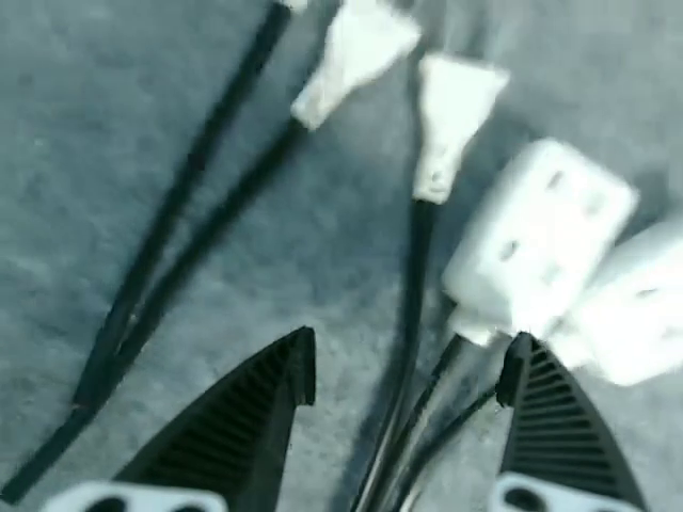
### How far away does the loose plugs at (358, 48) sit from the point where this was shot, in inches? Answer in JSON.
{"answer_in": 5.4}

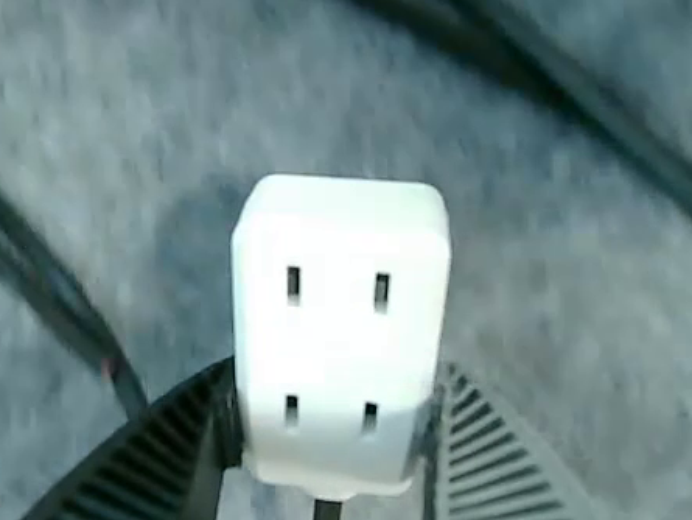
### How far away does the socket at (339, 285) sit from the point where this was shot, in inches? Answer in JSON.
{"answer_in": 4.2}

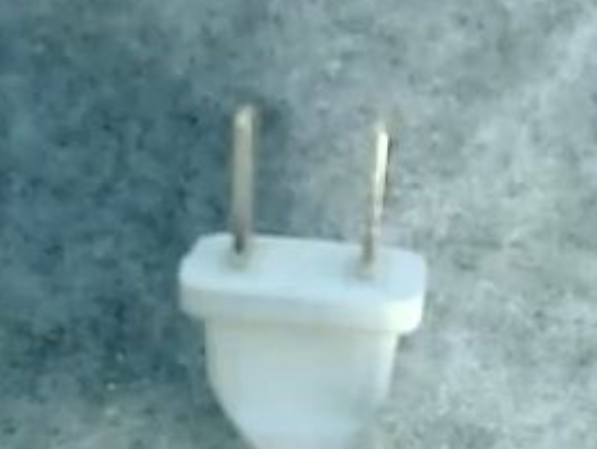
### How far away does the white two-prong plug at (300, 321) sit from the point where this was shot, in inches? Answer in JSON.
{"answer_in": 4.4}

